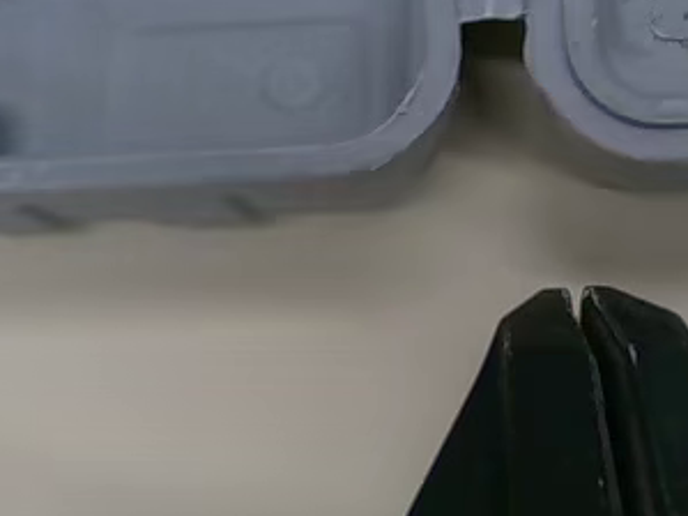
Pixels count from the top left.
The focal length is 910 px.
[request] What's the z-distance of the surface at <201, 164> from the camera?
[reply] Measured from the camera, the surface at <201, 164> is 10.1 cm away.
[request] What's the z-distance of the surface at <371, 190> from the camera?
[reply] Measured from the camera, the surface at <371, 190> is 10.6 cm away.
[request] What's the z-distance of the surface at <346, 56> from the camera?
[reply] Measured from the camera, the surface at <346, 56> is 12.1 cm away.
[request] What's the z-distance of the surface at <594, 434> from the camera?
[reply] Measured from the camera, the surface at <594, 434> is 6.7 cm away.
[request] What's the z-distance of the surface at <217, 231> from the camera?
[reply] Measured from the camera, the surface at <217, 231> is 12.1 cm away.
[request] What's the z-distance of the surface at <470, 167> from the camera?
[reply] Measured from the camera, the surface at <470, 167> is 11.7 cm away.
[request] Estimate the distance between the camera and the surface at <516, 252>.
[reply] The surface at <516, 252> appears at a camera distance of 11.3 cm.
[request] Distance from the surface at <470, 167> to the surface at <217, 231>?
[reply] As the crow flies, the surface at <217, 231> to the surface at <470, 167> is 3.4 cm.
